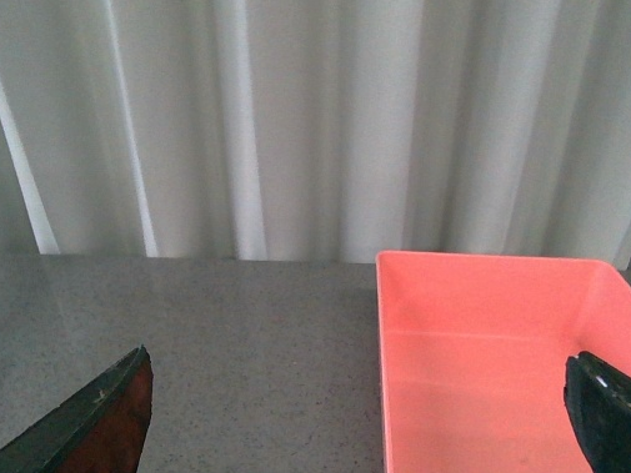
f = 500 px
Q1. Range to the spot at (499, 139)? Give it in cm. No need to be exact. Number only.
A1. 62

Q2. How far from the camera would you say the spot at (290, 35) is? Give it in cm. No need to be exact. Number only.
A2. 60

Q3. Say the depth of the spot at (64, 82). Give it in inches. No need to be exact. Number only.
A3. 26

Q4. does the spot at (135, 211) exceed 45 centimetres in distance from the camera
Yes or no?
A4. yes

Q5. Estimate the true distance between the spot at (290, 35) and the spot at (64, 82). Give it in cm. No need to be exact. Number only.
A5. 31

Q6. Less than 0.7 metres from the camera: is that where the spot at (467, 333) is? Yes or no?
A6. yes

